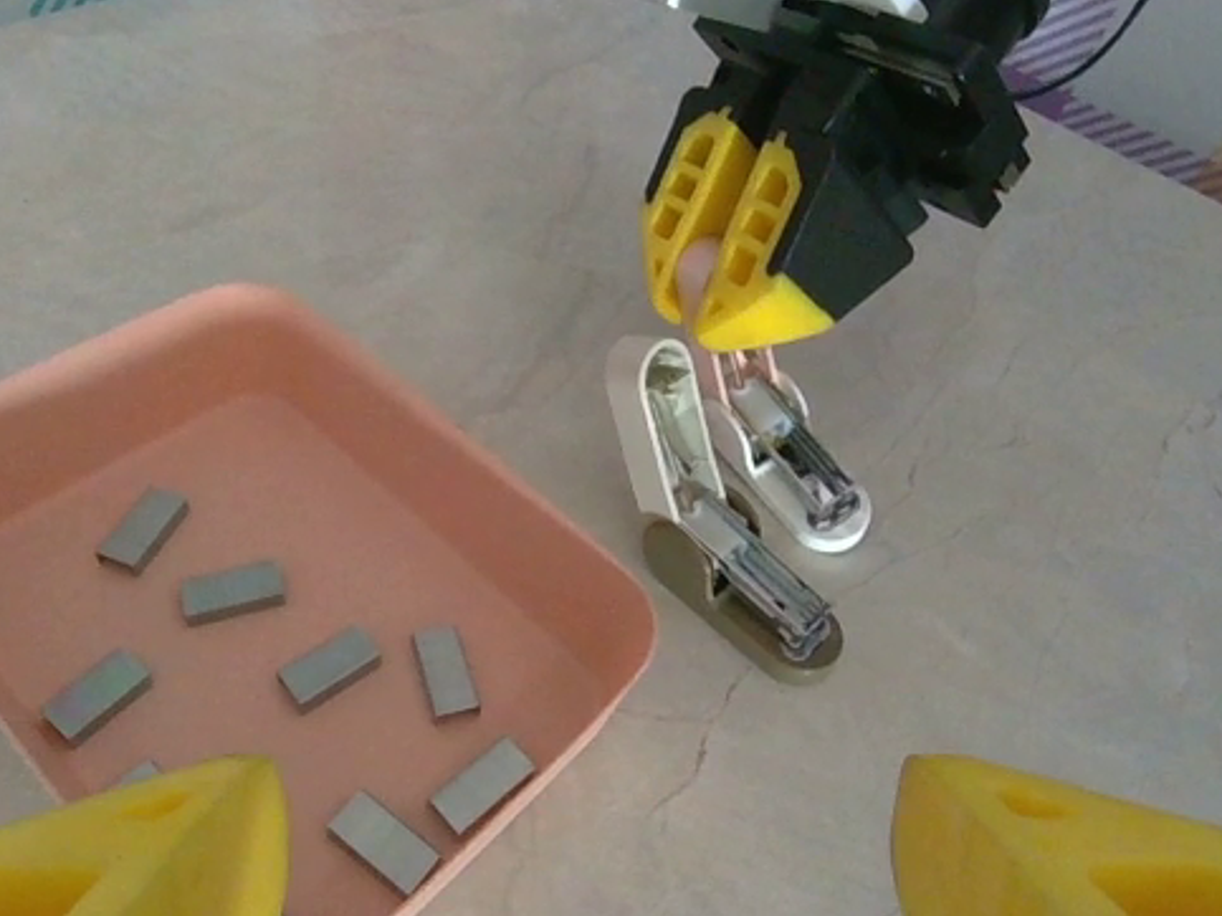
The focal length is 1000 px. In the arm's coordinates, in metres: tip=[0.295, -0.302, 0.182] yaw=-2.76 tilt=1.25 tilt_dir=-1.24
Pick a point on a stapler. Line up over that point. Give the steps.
Stapler: pixel (798, 469)
Spot straight below the gripper: below the image
Offset right in the image ≈ 0.094 m
Offset up in the image ≈ 0.188 m
Image right, in the arm's axes = (cos(yaw), sin(yaw)) = (cos(-2.76), sin(-2.76)) = (-0.928, -0.372)
Image up, in the arm's axes = (-sin(yaw), cos(yaw)) = (0.372, -0.928)
Move = offset right × image right + offset up × image up = 0.094 × (-0.928, -0.372) + 0.188 × (0.372, -0.928) = (-0.017, -0.209) m
Goal = tip + move = (0.295, -0.302) + (-0.017, -0.209) = (0.278, -0.511) m
Length of the move = √((-0.017)² + (-0.209)²) = 0.210 m
Lined up to begin with (within 0.02 m)? 0.210 ≥ 0.02, so no
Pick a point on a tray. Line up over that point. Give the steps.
Tray: pixel (423, 433)
Spot straight below the gripper: below the image
Offset right in the image ≈ -0.029 m
Offset up in the image ≈ 0.165 m
Image right, in the arm's axes = (cos(yaw), sin(yaw)) = (cos(-2.76), sin(-2.76)) = (-0.928, -0.372)
Image up, in the arm's axes = (-sin(yaw), cos(yaw)) = (0.372, -0.928)
Move = offset right × image right + offset up × image up = -0.029 × (-0.928, -0.372) + 0.165 × (0.372, -0.928) = (0.088, -0.142) m
Goal = tip + move = (0.295, -0.302) + (0.088, -0.142) = (0.383, -0.444) m
Length of the move = √(0.088² + (-0.142)²) = 0.167 m
Lined up to begin with (within 0.02 m)? 0.167 ≥ 0.02, so no
